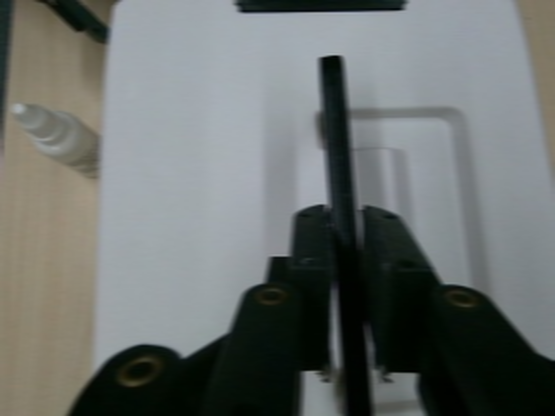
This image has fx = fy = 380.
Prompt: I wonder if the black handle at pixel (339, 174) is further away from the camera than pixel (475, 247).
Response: No.

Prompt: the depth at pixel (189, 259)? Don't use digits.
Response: One hundred twenty-nine millimetres.

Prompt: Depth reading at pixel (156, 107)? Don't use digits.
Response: One hundred fifty-seven millimetres.

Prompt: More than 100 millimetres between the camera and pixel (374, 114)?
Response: Yes.

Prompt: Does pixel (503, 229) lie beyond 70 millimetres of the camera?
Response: Yes.

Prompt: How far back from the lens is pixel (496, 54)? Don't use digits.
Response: One hundred fifty-one millimetres.

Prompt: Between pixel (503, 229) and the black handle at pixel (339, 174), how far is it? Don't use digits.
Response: Eighty-five millimetres.

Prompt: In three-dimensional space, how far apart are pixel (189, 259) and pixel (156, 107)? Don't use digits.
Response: Sixty-seven millimetres.

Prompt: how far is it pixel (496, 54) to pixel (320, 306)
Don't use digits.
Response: One hundred forty-two millimetres.

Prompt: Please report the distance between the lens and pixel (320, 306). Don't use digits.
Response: Seventy-four millimetres.

